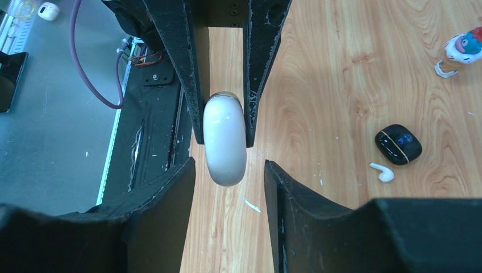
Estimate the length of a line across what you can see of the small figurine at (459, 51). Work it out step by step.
Actual span ≈ 3.8 cm
Endpoints: (451, 38), (467, 63)
Span in the image = sqrt((467 - 451)^2 + (63 - 38)^2) = 30 px
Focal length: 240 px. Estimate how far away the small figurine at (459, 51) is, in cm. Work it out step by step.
Depth = focal length * actual span / span in the image = 240 * 3.8 / 30 = 30.4 cm
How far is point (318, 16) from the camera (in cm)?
43.6
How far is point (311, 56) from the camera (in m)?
0.414
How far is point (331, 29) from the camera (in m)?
0.420
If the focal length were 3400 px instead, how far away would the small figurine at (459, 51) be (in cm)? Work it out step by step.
Depth = focal length * actual span / span in the image = 3400 * 3.8 / 30 = 430.7 cm
